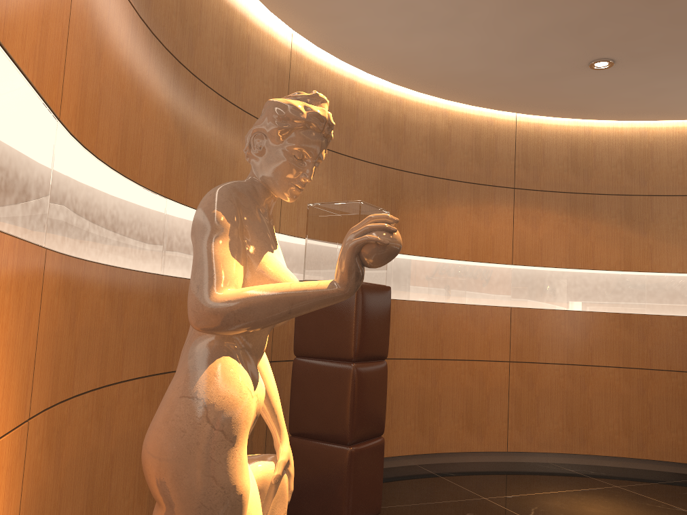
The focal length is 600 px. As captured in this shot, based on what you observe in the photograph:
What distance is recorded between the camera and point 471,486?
4.73m

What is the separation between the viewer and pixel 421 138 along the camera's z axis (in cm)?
550

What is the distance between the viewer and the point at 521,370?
5.69 metres

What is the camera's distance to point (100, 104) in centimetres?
235

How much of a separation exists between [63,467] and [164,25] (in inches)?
83.4

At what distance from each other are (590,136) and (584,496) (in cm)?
337

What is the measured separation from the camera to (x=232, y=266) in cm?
124

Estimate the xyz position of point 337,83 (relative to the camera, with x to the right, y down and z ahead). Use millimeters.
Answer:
(-47, -1419, 4912)

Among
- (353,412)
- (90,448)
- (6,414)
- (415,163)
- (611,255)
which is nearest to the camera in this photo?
(6,414)

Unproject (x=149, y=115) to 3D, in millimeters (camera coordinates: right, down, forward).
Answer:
(-940, -686, 2909)

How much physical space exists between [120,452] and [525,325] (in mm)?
4059

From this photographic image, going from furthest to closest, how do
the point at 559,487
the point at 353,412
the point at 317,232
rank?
the point at 559,487 → the point at 317,232 → the point at 353,412

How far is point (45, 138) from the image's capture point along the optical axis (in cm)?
175

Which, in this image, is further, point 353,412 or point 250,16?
point 250,16

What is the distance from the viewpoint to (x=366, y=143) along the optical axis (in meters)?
5.13

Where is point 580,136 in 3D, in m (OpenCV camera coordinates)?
(2.35, -1.20, 5.95)

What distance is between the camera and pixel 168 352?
3.23 meters

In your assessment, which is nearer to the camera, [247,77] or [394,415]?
[247,77]

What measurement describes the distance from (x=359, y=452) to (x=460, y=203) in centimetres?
283

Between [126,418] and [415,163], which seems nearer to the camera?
[126,418]

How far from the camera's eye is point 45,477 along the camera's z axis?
200 centimetres

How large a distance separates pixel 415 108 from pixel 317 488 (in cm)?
342

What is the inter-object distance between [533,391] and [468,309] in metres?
1.01
